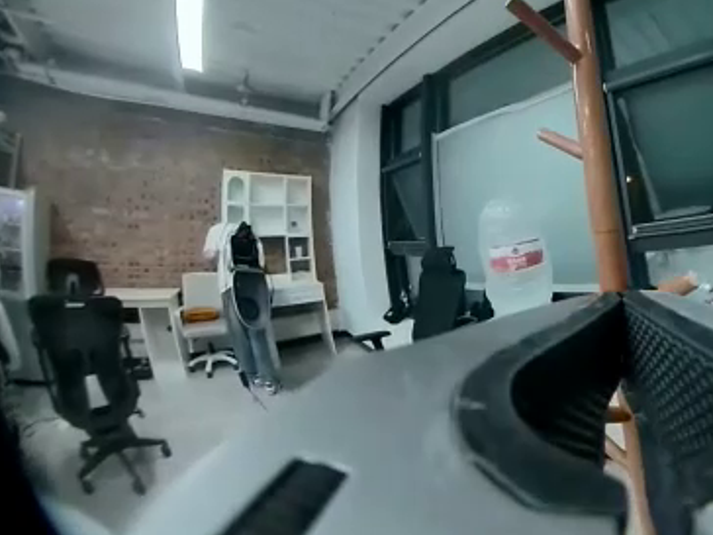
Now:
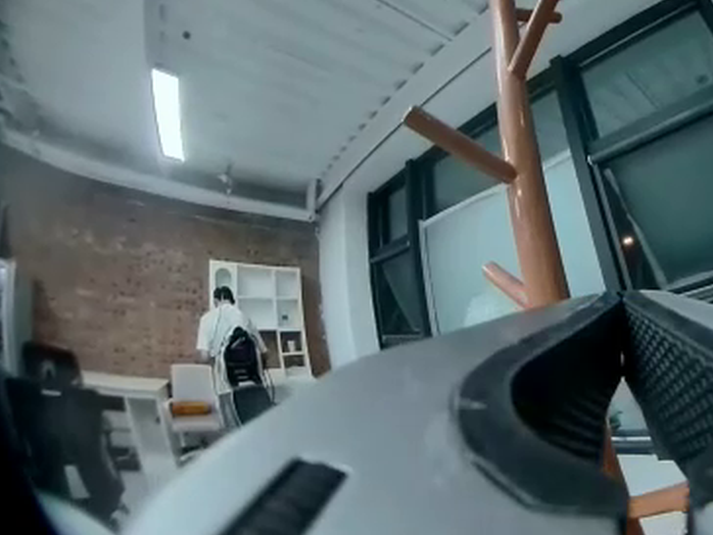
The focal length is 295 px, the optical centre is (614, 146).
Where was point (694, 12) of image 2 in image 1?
out of view
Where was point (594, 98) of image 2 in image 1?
[614, 30]
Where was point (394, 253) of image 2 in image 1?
[405, 164]
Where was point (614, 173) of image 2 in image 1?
[626, 103]
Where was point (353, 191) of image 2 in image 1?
[367, 103]
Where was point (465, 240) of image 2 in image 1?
[477, 154]
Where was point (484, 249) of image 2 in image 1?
[497, 164]
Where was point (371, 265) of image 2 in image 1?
[381, 175]
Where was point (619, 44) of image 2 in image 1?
out of view
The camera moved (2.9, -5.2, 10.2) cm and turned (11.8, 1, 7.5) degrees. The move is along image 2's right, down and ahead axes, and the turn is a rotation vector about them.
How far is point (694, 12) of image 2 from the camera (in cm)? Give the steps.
Match in image 1: out of view, so can't triangulate
Depth ≈ 168.2 cm
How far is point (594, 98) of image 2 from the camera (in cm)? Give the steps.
Match in image 1: (614, 30)
Lens distortion: small
Without the rotation = (614, 30) rotated by (-11.8, -1, -7.5) degrees = (599, 97)
Disparity in x = 599 − 594 = 5 px, too small to triangulate
Depth ≈ 186.5 cm
